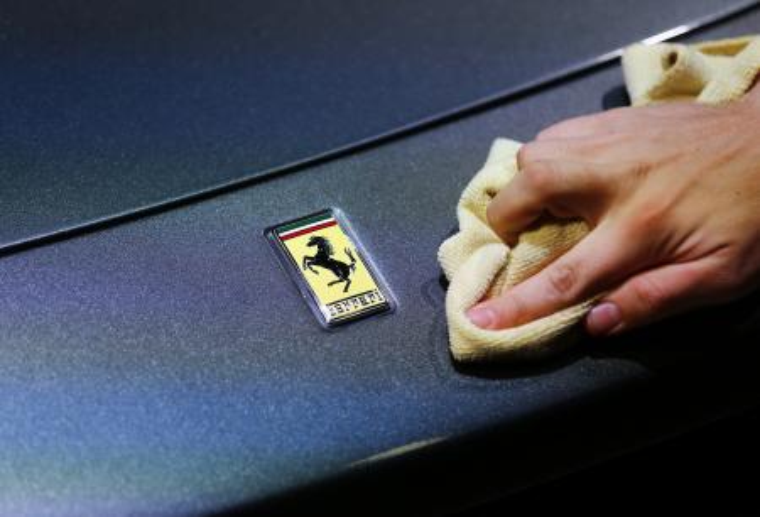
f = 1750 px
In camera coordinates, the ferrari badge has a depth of 93.9 centimetres.
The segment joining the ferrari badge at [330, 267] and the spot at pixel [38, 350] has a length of 16.0 centimetres.
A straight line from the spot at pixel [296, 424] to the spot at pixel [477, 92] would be 26.2 centimetres long.
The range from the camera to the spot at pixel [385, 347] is 91.3 centimetres.
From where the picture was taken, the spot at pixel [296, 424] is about 87.6 centimetres away.
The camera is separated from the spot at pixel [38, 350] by 89.4 centimetres.
